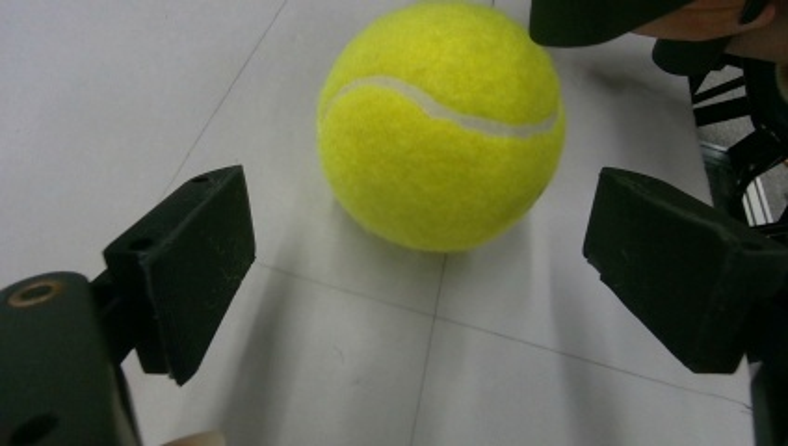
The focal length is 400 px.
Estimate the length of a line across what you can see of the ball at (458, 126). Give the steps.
Physical size ≈ 5.7 cm
Opposite edges: (318, 126), (564, 126)
Size in pixels = 564 - 318 = 246 px
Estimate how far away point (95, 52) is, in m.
0.149
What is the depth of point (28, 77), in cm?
13.9
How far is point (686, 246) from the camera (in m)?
0.066
